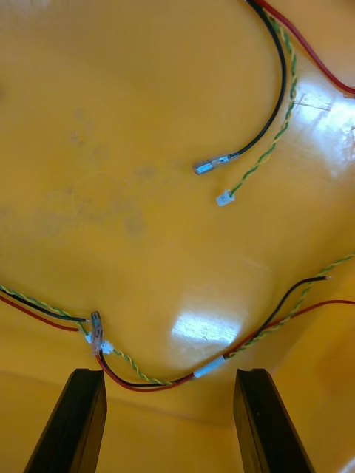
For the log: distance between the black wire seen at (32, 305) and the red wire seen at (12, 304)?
Roughly 11 millimetres
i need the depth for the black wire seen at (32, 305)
Roughly 167 millimetres
